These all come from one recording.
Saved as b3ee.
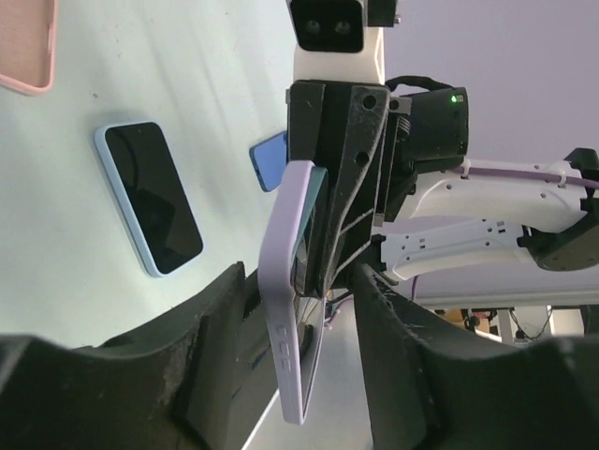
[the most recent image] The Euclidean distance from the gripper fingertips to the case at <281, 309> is 18 mm.
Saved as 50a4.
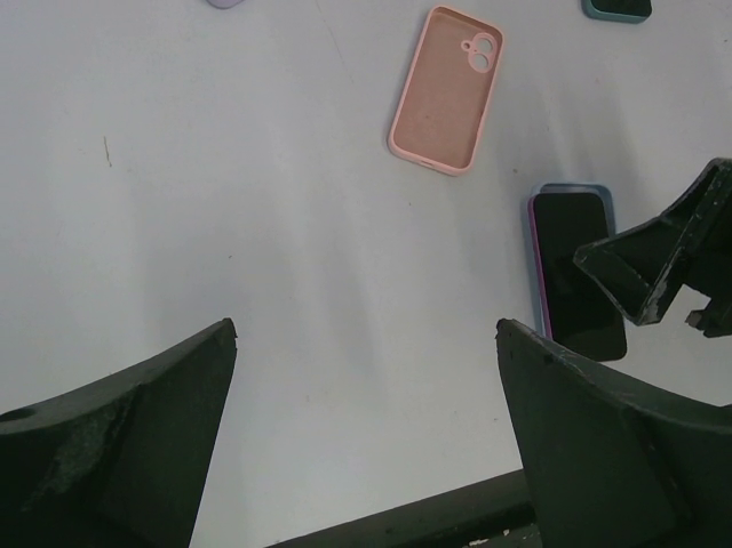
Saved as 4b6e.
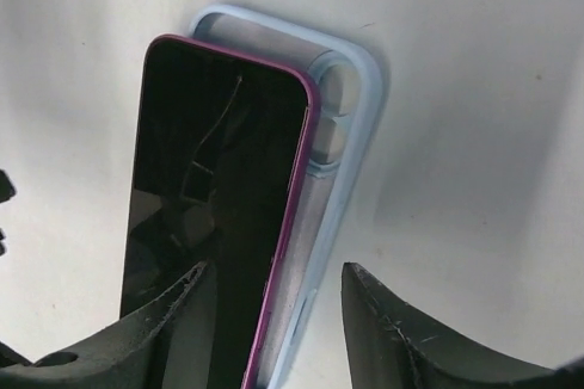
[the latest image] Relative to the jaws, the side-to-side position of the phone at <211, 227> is 26 mm left.
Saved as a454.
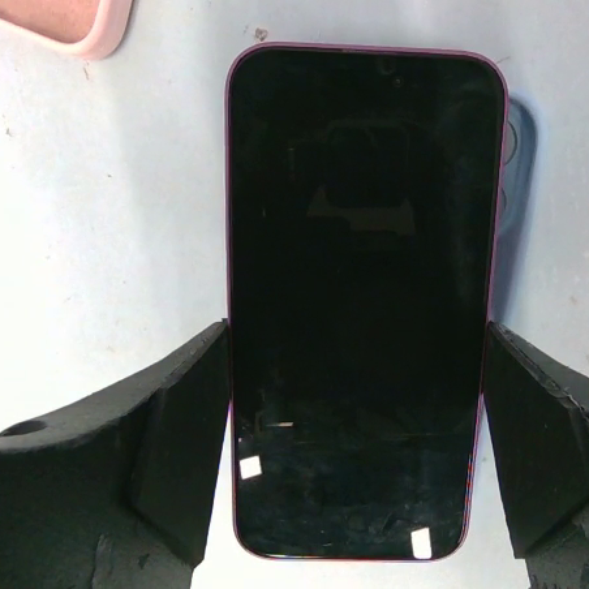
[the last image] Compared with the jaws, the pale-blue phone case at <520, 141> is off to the right.
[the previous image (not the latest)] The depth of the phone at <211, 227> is 179 mm.
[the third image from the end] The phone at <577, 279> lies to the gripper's right.
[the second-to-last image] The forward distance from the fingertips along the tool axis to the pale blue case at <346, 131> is 39 mm.
